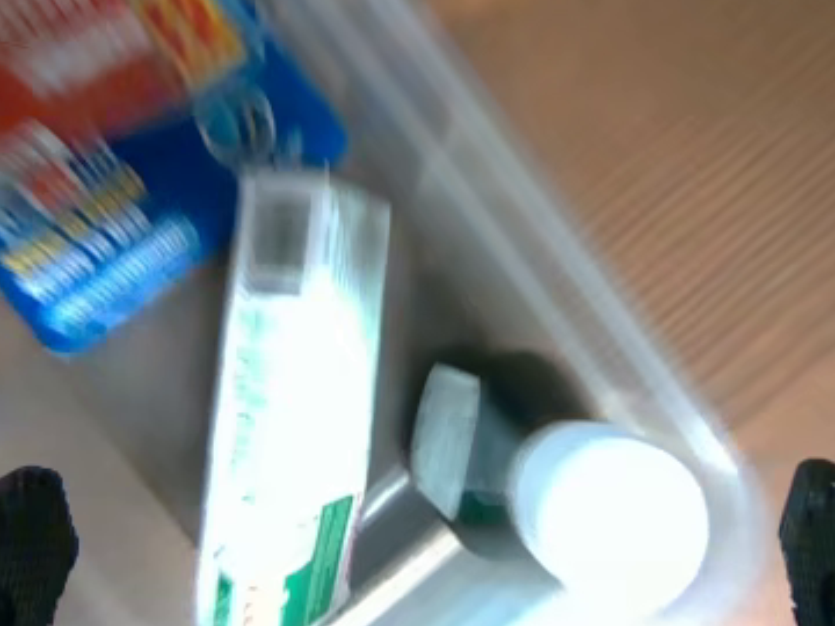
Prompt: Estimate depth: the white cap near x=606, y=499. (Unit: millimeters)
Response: 132

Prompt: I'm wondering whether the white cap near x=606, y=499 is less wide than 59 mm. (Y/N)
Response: Y

